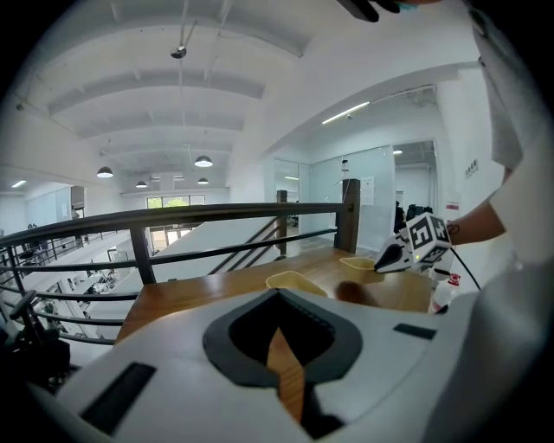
What distance separates the resting container at pixel (295, 281) from the camera, in m? -> 0.40 m.
Report the depth value at point (215, 188). Give it in m. -> 5.52 m.
What's the camera depth reading for the black railing at pixel (216, 216), in m? -> 0.59 m.
Depth-wise, how much farther is point (258, 174) than point (299, 131), in m? -> 1.69 m.
I want to know how far point (382, 129) is from the camera. Give it in m. -> 2.10 m.
How far is the black railing at pixel (216, 216) located from the resting container at pixel (295, 281), in m? -> 0.45 m.
